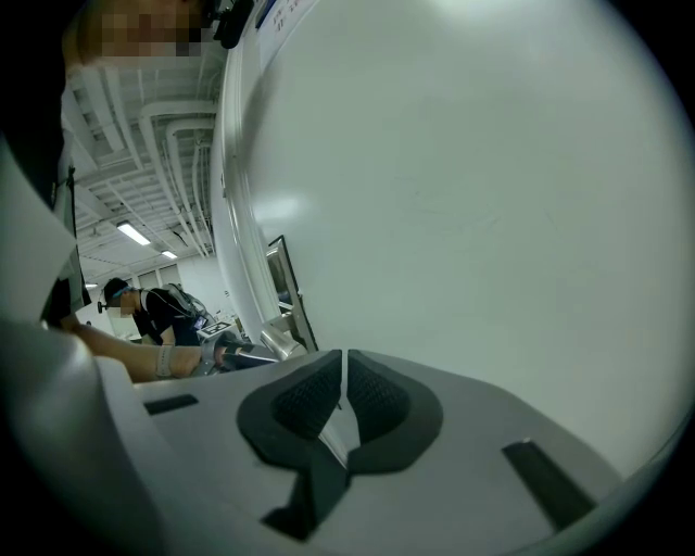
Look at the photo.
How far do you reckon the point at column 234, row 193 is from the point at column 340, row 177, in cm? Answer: 37.8
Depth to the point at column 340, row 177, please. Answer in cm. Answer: 12.8
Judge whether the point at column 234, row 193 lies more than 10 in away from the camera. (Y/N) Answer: Y.
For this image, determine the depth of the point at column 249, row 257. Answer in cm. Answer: 35.7
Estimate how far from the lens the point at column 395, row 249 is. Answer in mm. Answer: 112
